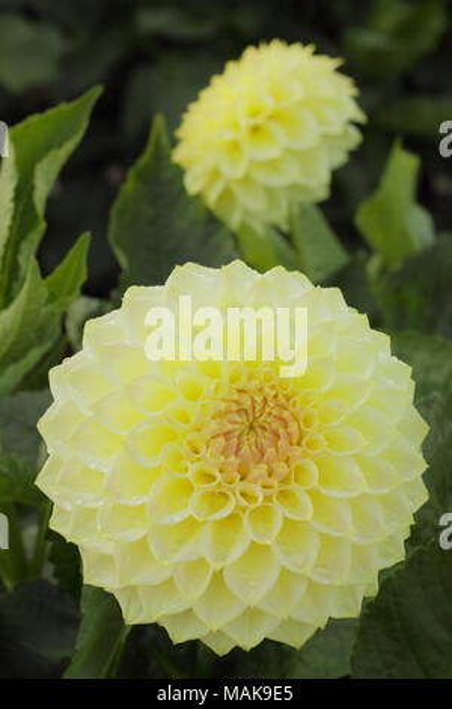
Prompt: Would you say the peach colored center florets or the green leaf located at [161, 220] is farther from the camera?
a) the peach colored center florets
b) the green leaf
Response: b

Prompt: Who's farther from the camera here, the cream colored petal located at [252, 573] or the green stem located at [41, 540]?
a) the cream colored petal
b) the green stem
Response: b

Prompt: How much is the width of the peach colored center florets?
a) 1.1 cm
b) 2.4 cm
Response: b

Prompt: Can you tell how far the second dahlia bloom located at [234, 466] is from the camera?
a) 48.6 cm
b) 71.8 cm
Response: a

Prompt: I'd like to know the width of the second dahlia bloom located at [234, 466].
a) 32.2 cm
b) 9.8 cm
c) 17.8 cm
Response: b

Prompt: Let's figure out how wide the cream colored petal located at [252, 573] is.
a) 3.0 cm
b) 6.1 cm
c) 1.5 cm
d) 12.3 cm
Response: c

